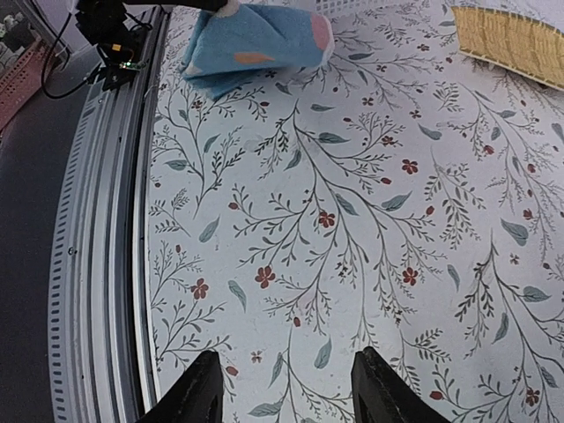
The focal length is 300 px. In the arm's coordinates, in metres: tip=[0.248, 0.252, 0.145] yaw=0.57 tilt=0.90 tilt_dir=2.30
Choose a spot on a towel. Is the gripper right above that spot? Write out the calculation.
Towel: at (241, 40)
Where the gripper would land: (323, 349)
Error right in the picture ~ -0.045 m
Error up in the picture ~ 0.262 m
Picture right, in the arm's axes = (cos(yaw), sin(yaw)) = (cos(0.57), sin(0.57)) = (0.842, 0.540)
Picture up, in the arm's axes = (-sin(yaw), cos(yaw)) = (-0.540, 0.842)
Move = error right * picture right + error up * picture up = -0.045 * (0.842, 0.540) + 0.262 * (-0.540, 0.842) = (-0.179, 0.196) m
Goal = tip + move = (0.248, 0.252) + (-0.179, 0.196) = (0.069, 0.448) m
Length of the move = sqrt((-0.179)**2 + 0.196**2) = 0.265 m
Lined up (within 0.02 m)? 0.265 >= 0.02, so no
